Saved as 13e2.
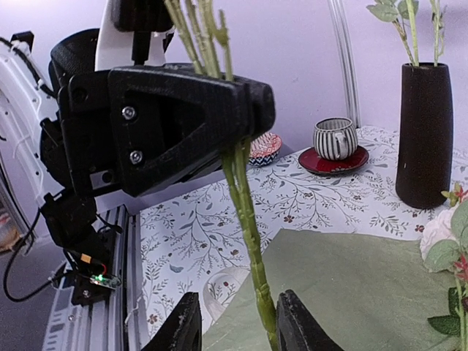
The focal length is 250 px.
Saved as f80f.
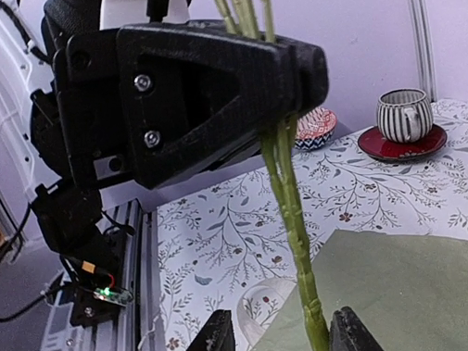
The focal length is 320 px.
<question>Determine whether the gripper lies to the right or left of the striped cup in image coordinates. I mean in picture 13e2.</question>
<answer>left</answer>
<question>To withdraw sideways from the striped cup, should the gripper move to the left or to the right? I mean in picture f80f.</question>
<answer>left</answer>
